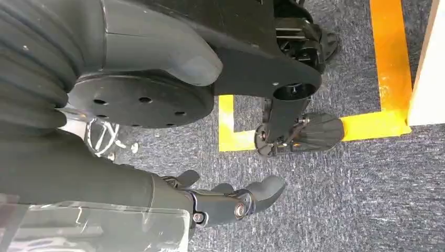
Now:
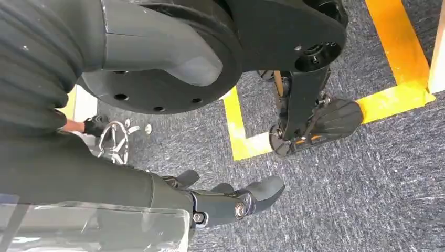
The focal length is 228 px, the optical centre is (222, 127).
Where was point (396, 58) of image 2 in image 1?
[387, 85]
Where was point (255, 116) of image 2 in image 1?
[246, 112]
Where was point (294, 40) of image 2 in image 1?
[272, 79]
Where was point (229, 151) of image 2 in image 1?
[216, 141]
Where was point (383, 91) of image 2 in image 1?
[367, 114]
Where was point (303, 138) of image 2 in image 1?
[284, 144]
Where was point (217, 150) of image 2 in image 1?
[205, 137]
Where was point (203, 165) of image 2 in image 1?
[189, 149]
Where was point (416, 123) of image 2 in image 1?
[389, 150]
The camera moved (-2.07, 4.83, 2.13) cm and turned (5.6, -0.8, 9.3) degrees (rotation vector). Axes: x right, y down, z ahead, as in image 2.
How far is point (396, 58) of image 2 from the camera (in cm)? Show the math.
Same point in image 1: (387, 85)
Lens distortion: small
Without the rotation = (387, 85) rotated by (-5.6, 0.8, -9.3) degrees = (382, 81)
Disparity in y = 81 − 58 = 23 px
Pixels from centre = 81 − 127 = -46 px
Depth = (focal length × move down − pixels from centre × move ahead) ÷ disparity = (228 × 4.83 − (-46) × 2.13) ÷ 23 = (1101.24 − (-97.98)) ÷ 23 = 1199.22 ÷ 23 = 52.1 cm
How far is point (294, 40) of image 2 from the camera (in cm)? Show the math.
Same point in image 1: (272, 79)
Lens distortion: small
Without the rotation = (272, 79) rotated by (-5.6, 0.8, -9.3) degrees = (268, 94)
Disparity in y = 94 − 40 = 54 px
Pixels from centre = 94 − 127 = -33 px
Depth = (focal length × move down − pixels from centre × move ahead) ÷ disparity = (228 × 4.83 − (-33) × 2.13) ÷ 54 = (1101.24 − (-70.29)) ÷ 54 = 1171.53 ÷ 54 = 21.7 cm
